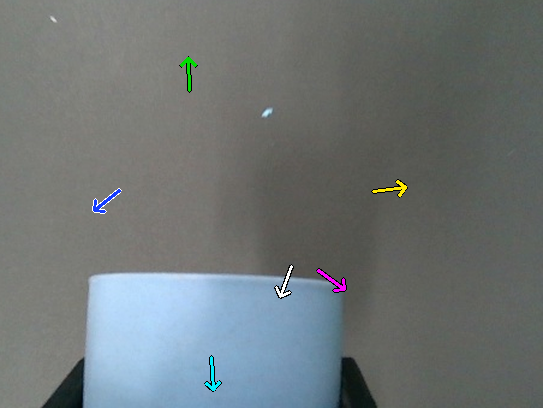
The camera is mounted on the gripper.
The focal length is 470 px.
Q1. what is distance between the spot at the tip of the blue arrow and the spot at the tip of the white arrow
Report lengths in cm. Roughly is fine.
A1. approximately 21 cm

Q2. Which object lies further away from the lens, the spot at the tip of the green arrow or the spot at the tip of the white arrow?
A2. the spot at the tip of the green arrow

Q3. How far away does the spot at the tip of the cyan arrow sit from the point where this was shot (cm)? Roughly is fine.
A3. approximately 10 cm

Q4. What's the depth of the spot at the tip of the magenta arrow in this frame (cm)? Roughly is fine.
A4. approximately 30 cm

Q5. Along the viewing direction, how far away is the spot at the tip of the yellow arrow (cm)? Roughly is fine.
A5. approximately 31 cm

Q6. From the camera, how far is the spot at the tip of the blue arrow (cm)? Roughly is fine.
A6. approximately 29 cm

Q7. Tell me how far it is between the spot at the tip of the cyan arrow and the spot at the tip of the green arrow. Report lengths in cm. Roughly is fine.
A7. approximately 24 cm

